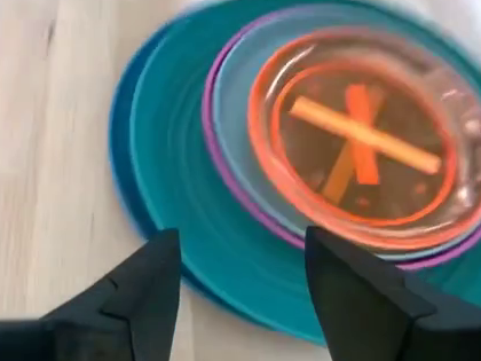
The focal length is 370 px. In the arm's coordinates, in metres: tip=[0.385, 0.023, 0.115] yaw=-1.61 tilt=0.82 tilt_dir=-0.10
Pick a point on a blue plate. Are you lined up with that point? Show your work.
Blue plate: pixel (241, 261)
Where the gripper would land if lowered vertically: (210, 302)
Offset right in the picture ≈ 0.014 m
Offset up in the picture ≈ 0.019 m
Picture right, in the arm's axes = (cos(yaw), sin(yaw)) = (cos(-1.61), sin(-1.61)) = (-0.039, -0.999)
Picture up, in the arm's axes = (-sin(yaw), cos(yaw)) = (0.999, -0.039)
Move = offset right · picture right + offset up · picture up = 0.014 · (-0.039, -0.999) + 0.019 · (0.999, -0.039) = (0.018, -0.015) m
New position = tip + move = (0.385, 0.023) + (0.018, -0.015) = (0.403, 0.008) m
Distance to move = √(0.018² + (-0.015)²) = 0.023 m
Lined up (within 0.02 m)? 0.023 ≥ 0.02, so no
